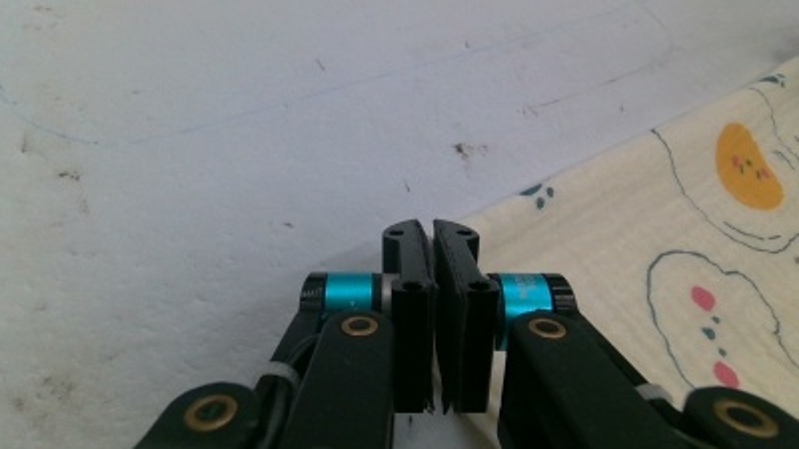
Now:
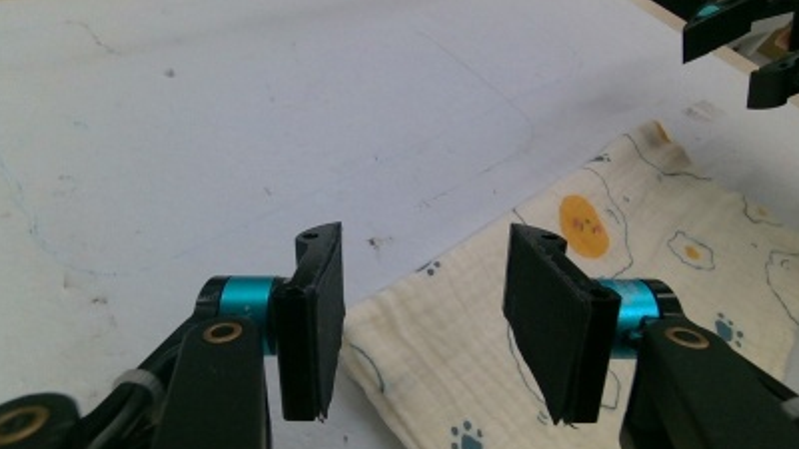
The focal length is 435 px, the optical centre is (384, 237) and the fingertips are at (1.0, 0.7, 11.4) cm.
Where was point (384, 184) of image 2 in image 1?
[478, 79]
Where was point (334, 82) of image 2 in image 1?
out of view
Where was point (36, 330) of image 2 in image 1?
out of view
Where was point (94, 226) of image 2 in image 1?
[76, 77]
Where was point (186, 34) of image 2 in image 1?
out of view
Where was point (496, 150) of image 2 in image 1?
[625, 58]
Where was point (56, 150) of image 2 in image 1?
out of view
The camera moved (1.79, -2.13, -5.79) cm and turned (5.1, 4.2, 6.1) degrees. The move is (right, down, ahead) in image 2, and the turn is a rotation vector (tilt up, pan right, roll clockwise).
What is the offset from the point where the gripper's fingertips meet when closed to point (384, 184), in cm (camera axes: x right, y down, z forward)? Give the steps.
Match in image 1: (478, 79)
Lens distortion: small
With the camera's turn undone = (478, 79) rotated by (-5.1, -4.2, -6.1) degrees = (428, 116)
Disparity in y = 116 - 184 = -68 px
Pixels from centre = 116 - 237 = -121 px
Depth = (focal length · move down - pixels from centre · move ahead) / disparity = (435 · (-2.13) - (-121) · (-5.79)) / (-68) = (-926.55 - 700.59) / (-68) = -1627.14 / (-68) = 23.9 cm
Right of the camera = (x - centre x) · depth / focal length = (384 - 384) · 23.9 / 435 = 0.0 cm
Down from the camera = (y - centre y) · depth / focal length = (184 - 237) · 23.9 / 435 = -2.9 cm
From the fingertips = (right, down, depth) - fingertips = (0.0, -2.9, 23.9) - (1.0, 0.7, 11.4) = (-1.0, -3.6, 12.5) cm
Is that point where the fingertips would close? no
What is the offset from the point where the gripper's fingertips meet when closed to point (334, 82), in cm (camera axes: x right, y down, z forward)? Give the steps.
Match in image 1: out of view, so can't triangulate
Depth by eye ≈ 27.8 cm
Right of the camera = (x - centre x) · depth / focal length = (334 - 384) · 27.8 / 435 = -3.2 cm
Down from the camera = (y - centre y) · depth / focal length = (82 - 237) · 27.8 / 435 = -9.9 cm
From the fingertips = (right, down, depth) - fingertips = (-3.2, -9.9, 27.8) - (1.0, 0.7, 11.4) = (-4.2, -10.6, 16.4) cm
Is that point where the fingertips would close? no
